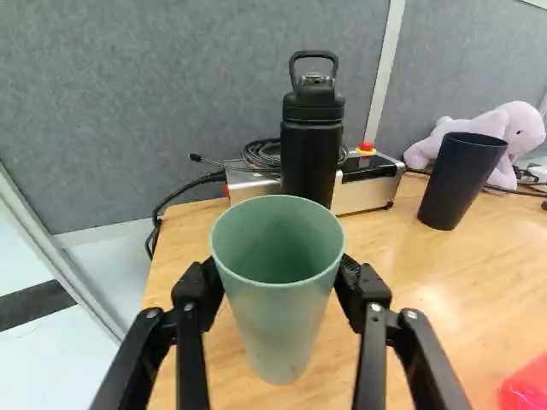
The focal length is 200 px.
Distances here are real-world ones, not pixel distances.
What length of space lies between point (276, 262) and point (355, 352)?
0.441ft

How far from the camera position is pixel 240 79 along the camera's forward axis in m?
0.432

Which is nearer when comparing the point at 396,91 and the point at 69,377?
the point at 396,91

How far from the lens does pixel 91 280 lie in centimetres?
55.2

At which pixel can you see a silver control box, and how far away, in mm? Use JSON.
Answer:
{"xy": [363, 194], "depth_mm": 413}

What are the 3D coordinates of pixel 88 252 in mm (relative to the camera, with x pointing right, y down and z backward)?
(-487, 98, -507)

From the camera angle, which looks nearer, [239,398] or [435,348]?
[435,348]

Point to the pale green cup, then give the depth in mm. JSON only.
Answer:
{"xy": [278, 291], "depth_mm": 99}

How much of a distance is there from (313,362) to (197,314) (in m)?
0.165

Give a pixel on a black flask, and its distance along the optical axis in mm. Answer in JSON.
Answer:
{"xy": [309, 158], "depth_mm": 233}

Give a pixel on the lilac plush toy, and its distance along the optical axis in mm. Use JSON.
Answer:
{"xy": [479, 127], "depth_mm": 468}

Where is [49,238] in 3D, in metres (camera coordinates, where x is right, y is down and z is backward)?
(-0.526, 0.057, -0.448)

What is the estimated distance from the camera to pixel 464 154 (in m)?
0.316

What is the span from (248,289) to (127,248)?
585 mm

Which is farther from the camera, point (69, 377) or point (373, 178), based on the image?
point (69, 377)

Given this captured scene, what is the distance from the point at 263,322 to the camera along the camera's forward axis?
12.0 centimetres

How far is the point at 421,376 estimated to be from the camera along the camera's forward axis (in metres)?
0.090

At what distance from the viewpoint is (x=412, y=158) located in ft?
2.082

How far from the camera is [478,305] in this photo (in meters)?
0.267

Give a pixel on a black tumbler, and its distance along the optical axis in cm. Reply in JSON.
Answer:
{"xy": [461, 180], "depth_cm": 33.6}

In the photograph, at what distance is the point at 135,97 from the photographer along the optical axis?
1.284ft

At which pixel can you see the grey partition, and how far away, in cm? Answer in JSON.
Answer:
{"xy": [172, 102], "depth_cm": 41.5}

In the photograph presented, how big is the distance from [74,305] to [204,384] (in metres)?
1.386
